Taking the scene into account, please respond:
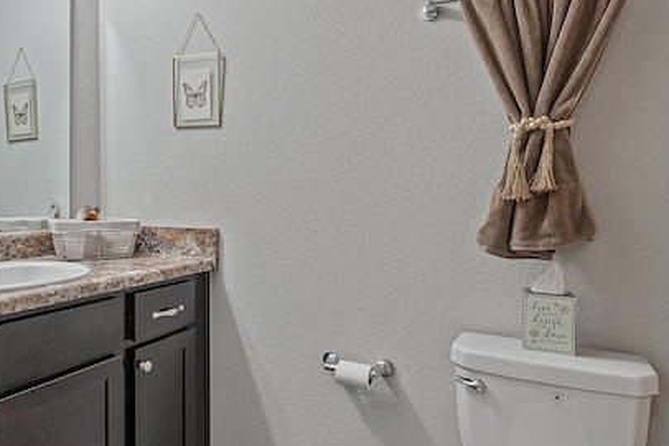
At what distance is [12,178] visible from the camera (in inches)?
72.9

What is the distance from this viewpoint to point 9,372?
122cm

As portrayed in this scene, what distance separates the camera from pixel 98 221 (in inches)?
73.4

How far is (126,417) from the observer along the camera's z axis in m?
1.56

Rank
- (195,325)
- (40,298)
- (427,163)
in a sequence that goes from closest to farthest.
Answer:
(40,298)
(427,163)
(195,325)

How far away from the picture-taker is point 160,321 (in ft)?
5.52

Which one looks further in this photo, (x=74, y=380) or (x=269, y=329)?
(x=269, y=329)

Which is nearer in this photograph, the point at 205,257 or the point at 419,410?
the point at 419,410

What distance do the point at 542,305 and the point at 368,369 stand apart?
0.54 m

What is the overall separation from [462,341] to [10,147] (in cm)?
166

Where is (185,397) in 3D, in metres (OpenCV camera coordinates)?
(-0.51, 0.59, 1.81)

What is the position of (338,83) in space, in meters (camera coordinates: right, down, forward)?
(0.01, -0.44, 1.64)

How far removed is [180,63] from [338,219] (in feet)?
2.80

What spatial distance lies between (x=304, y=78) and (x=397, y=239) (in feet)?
1.98

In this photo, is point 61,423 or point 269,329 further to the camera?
point 269,329

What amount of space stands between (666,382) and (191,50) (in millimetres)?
1762

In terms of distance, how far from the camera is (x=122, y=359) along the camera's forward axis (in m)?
1.54

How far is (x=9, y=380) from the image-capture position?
4.01 ft

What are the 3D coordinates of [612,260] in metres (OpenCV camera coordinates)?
(0.70, 0.09, 1.36)

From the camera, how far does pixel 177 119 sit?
193cm

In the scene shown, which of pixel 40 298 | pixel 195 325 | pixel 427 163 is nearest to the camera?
pixel 40 298

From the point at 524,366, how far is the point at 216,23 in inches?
57.9

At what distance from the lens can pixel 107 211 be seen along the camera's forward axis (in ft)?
6.95
